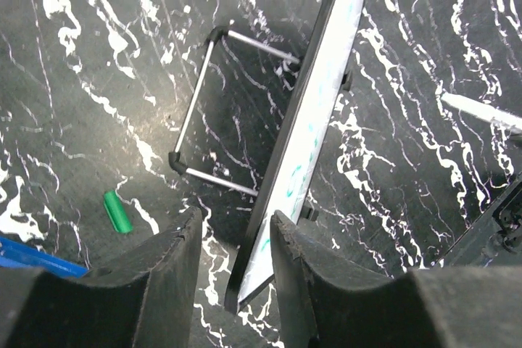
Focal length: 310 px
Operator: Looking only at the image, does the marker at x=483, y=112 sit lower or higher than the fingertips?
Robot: higher
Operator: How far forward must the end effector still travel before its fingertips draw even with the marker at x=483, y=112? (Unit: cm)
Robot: 10.0 centimeters
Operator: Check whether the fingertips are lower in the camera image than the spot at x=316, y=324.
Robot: no
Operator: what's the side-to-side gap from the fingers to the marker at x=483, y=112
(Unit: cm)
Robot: right: 18.1 centimeters
